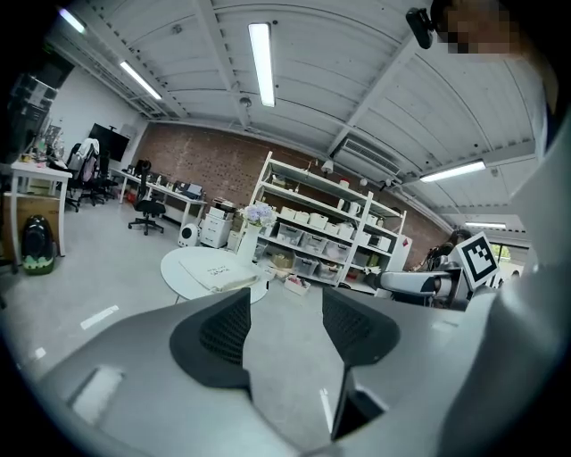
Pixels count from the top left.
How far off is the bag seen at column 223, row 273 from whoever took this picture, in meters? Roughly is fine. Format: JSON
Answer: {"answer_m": 0.53}
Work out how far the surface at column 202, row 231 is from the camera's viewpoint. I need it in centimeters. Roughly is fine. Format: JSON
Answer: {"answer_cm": 225}
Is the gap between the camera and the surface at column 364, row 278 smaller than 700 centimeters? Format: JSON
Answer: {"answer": true}
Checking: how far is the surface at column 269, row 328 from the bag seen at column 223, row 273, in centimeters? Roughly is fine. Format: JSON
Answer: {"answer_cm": 92}
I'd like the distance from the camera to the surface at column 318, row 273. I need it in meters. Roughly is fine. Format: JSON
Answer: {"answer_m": 2.29}
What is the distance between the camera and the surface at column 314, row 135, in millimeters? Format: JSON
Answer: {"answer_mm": 2527}
